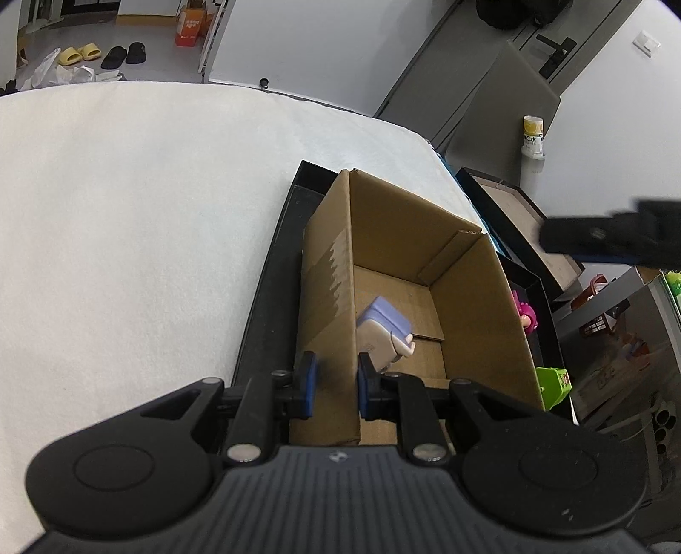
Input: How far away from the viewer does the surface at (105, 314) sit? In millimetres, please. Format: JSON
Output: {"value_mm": 184}
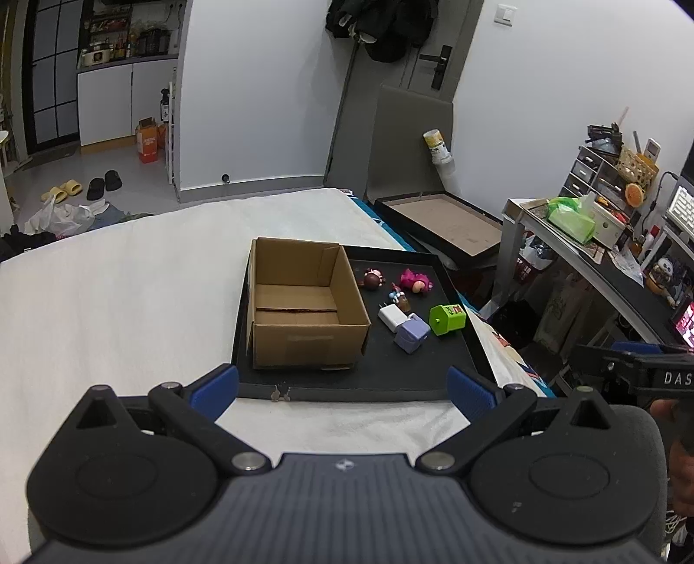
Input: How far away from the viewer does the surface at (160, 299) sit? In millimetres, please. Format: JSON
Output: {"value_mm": 510}
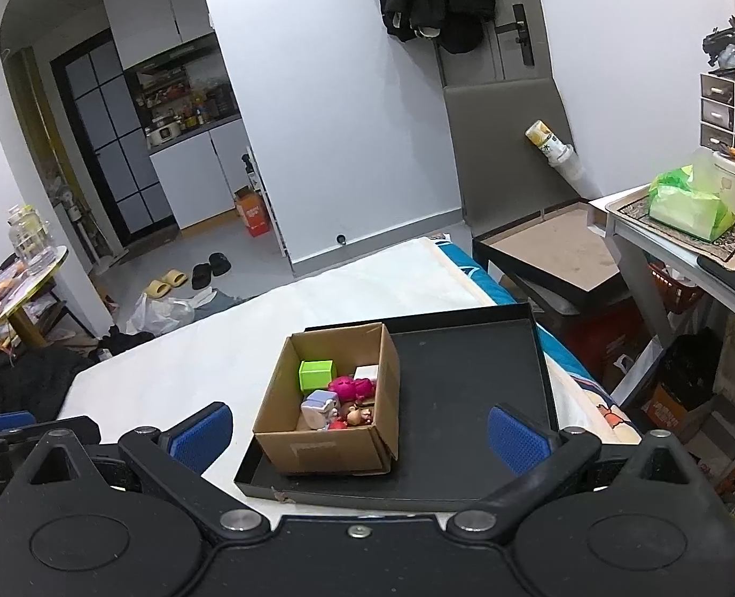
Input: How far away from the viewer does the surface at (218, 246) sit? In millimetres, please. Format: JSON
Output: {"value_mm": 2542}
